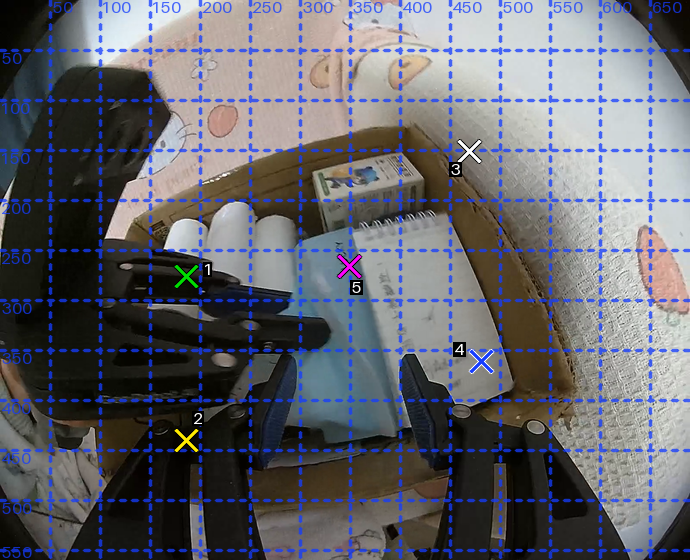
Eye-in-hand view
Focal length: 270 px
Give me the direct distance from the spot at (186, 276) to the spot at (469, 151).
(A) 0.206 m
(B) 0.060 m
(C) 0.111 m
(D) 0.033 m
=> (A) 0.206 m
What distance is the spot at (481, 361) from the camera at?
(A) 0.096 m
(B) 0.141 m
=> (B) 0.141 m
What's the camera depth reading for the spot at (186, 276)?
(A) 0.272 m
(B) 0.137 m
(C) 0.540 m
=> (B) 0.137 m
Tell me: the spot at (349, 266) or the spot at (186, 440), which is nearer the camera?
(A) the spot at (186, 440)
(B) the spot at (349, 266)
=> (A) the spot at (186, 440)
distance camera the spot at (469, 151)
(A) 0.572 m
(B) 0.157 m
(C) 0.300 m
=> (B) 0.157 m
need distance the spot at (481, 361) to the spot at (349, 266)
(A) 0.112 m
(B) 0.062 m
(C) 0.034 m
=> (A) 0.112 m
